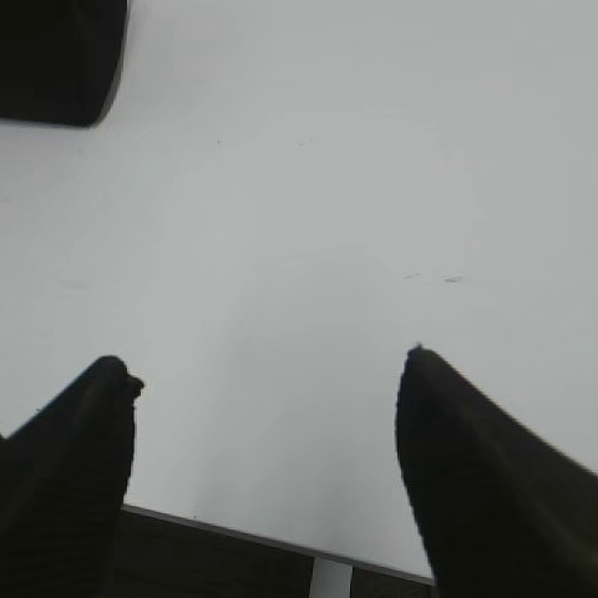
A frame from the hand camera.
The left-right offset of the black bag seen at [13, 64] with respect to the end effector is 0.161 m to the left.
Only counting the approach direction, the black bag seen at [13, 64] is forward of the fingertip plane by 0.329 m.
Aligning the fingers with the black bag seen at [13, 64], as seen in the wrist camera, takes a vertical move of 0.033 m up.
